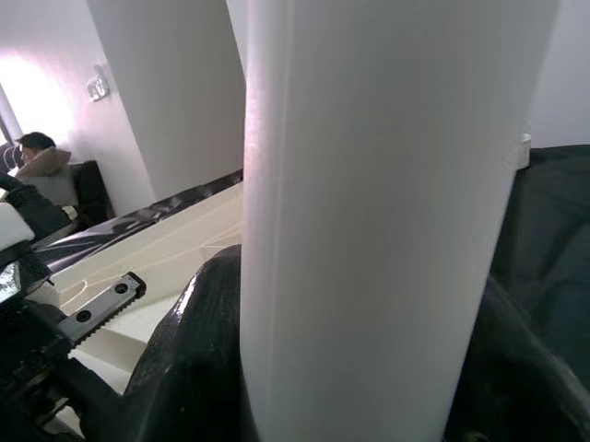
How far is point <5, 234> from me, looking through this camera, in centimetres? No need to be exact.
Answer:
12 centimetres, roughly.
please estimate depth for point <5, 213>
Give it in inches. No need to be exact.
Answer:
The depth is 5 inches.
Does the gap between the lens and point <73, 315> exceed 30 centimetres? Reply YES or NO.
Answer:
NO.
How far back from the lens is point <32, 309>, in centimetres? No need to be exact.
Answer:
Somewhere near 15 centimetres.
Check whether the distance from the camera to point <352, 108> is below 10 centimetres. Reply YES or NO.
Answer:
YES.
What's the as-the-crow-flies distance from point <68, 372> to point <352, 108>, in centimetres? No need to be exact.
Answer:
They're about 17 centimetres apart.
